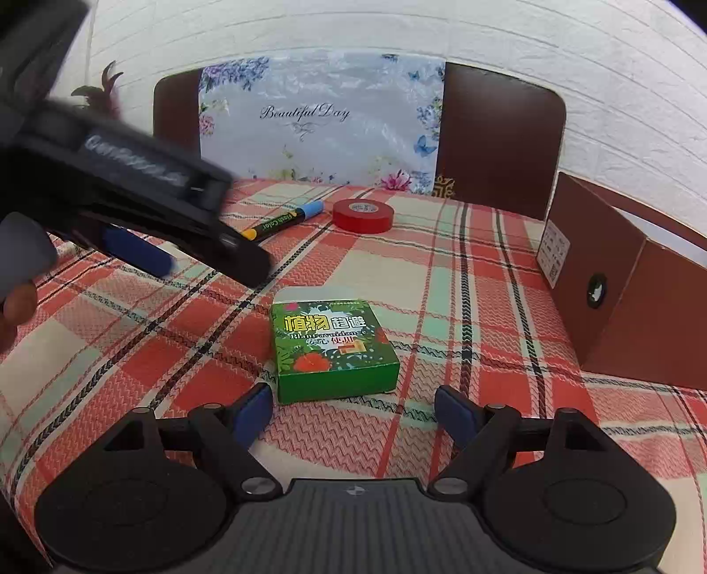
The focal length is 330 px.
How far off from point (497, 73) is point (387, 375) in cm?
47.6

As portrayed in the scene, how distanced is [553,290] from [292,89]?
0.48 meters

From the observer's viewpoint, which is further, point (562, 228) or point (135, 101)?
point (135, 101)

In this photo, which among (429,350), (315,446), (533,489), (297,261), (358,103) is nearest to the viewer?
(533,489)

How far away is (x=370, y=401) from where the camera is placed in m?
0.16

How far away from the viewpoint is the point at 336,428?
14.7 cm

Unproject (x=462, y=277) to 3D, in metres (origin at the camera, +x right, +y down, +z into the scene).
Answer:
(0.088, -0.027, 0.267)

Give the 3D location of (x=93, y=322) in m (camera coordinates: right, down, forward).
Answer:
(-0.208, 0.011, 0.195)

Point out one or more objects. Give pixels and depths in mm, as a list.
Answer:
- white brick-patterned wall (442, 35): 359 mm

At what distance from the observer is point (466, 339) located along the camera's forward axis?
199mm

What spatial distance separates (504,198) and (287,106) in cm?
38.1

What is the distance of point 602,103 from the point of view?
325 mm

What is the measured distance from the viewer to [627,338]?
0.510 ft

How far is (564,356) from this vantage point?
0.618 ft

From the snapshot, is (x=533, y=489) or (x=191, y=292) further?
(x=191, y=292)

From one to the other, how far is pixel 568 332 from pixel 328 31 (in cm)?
54.6

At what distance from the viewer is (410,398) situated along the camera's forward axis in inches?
6.38

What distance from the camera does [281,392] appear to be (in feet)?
0.47
